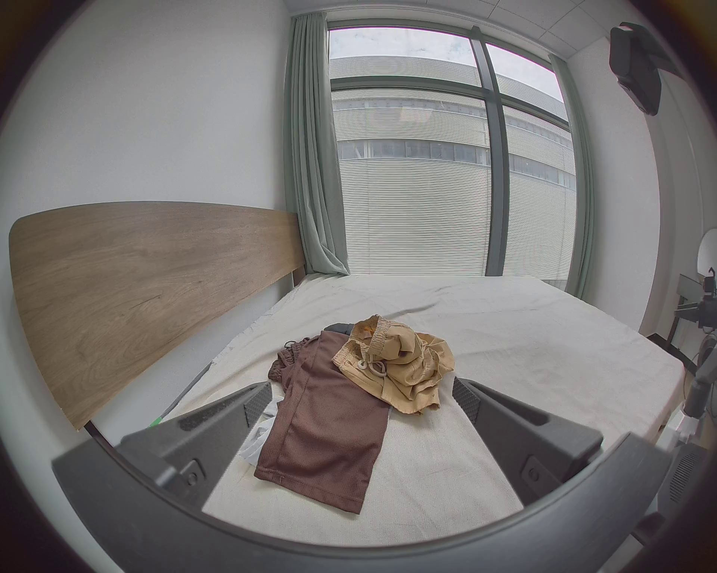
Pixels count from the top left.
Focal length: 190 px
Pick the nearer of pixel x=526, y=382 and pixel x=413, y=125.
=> Pixel x=526, y=382
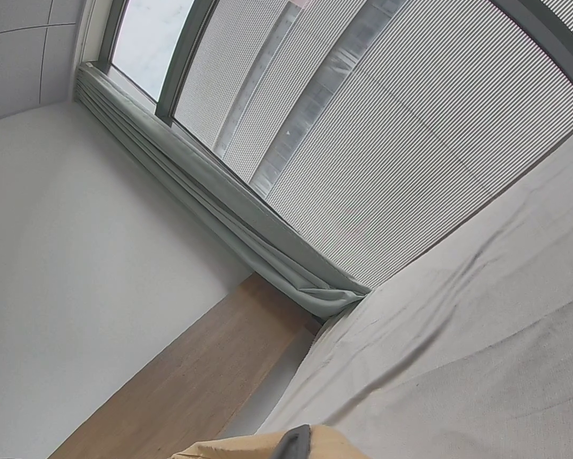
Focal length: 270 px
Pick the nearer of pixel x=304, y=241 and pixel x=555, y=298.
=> Pixel x=555, y=298
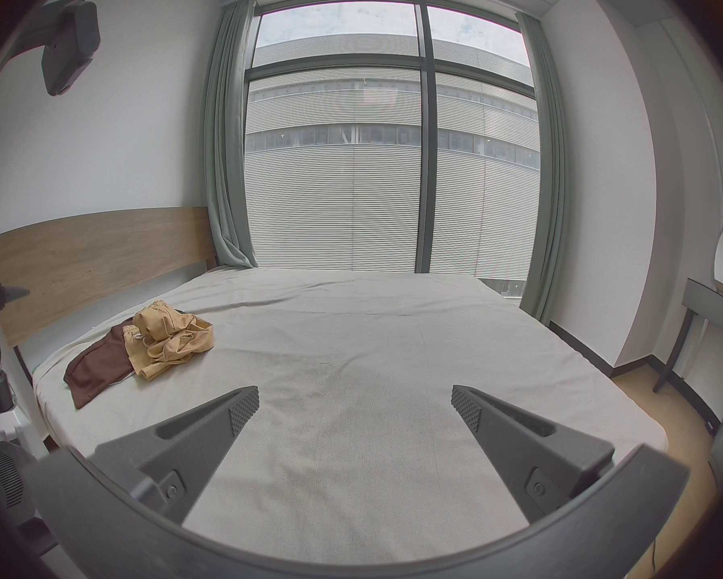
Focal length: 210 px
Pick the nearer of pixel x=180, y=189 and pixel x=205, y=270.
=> Pixel x=180, y=189
